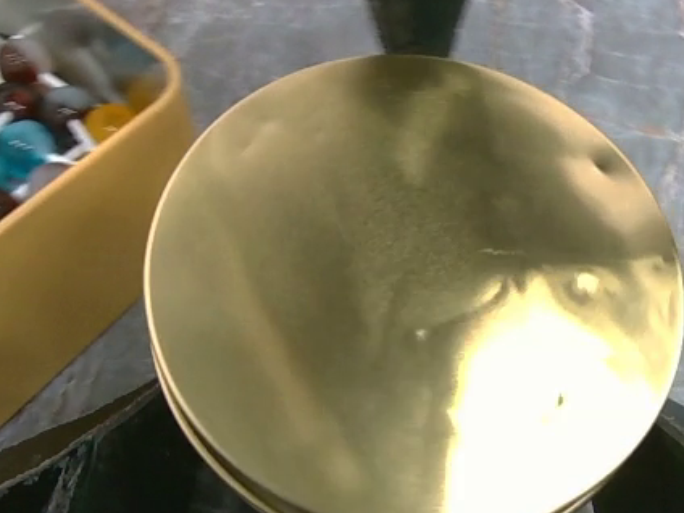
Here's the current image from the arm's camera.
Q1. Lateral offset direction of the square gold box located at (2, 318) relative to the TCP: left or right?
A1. left

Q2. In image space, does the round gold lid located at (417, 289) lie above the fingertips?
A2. yes

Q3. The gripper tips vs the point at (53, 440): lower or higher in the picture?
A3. higher

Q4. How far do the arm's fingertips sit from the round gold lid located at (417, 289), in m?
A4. 0.061

